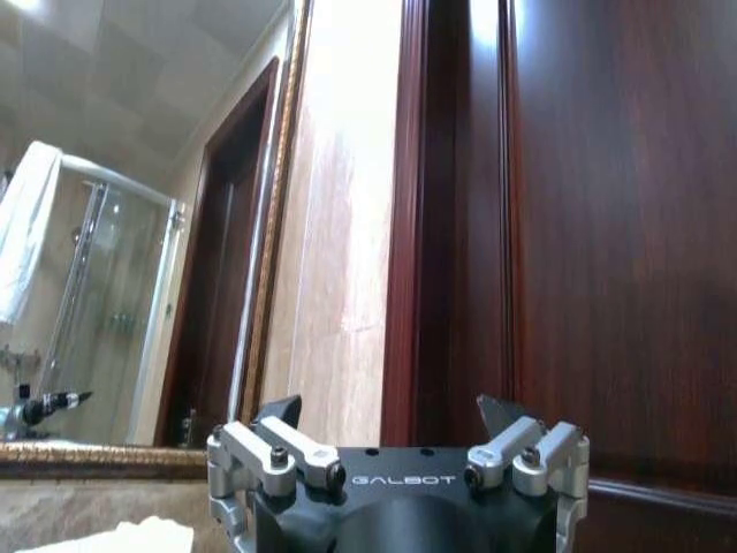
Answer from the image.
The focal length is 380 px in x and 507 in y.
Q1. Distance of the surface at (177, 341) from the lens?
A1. 1704 mm

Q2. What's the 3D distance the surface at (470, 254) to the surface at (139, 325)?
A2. 2072 mm

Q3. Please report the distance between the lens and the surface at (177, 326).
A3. 1727 mm

